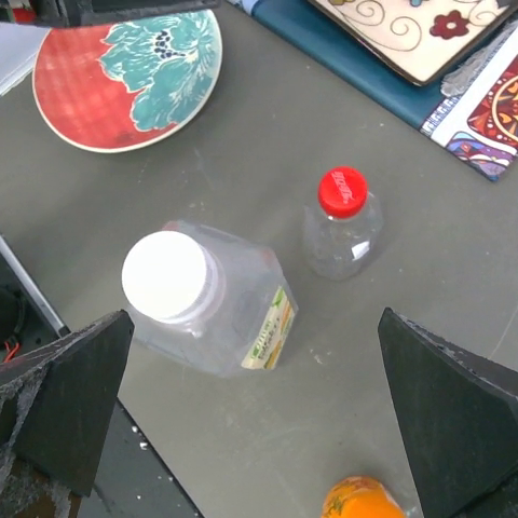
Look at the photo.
**Question:** If the camera had to face away from the red cap at 343,189, which way would it rotate, left or right?
**Answer:** Left.

**Question:** If the camera pans steadily, which direction, left or right, makes the red cap at 343,189 drop out of view soonest?
**Answer:** Left.

**Question:** Which vertical edge of the frame is the closest one to the orange bottle at 359,496, left or right?
**Answer:** Right.

